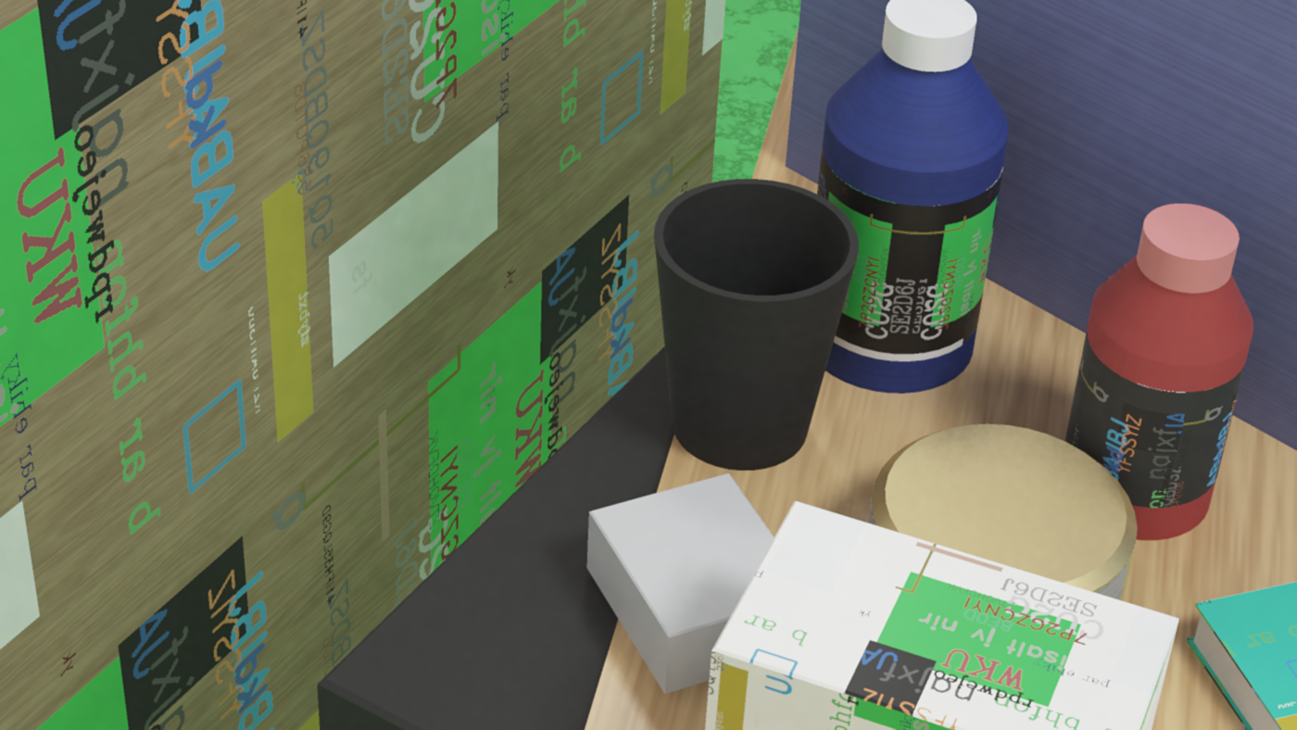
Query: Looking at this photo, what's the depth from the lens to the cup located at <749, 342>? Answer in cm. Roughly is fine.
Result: About 83 cm.
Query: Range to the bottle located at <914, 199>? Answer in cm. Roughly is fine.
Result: About 86 cm.
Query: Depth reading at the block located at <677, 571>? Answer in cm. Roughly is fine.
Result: About 80 cm.
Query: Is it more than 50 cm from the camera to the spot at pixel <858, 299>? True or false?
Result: True.
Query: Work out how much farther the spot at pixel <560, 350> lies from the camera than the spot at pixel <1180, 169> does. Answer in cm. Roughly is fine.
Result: About 75 cm.
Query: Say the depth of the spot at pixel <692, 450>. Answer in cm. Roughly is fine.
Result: About 88 cm.
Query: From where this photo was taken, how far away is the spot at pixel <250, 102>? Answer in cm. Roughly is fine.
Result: About 122 cm.
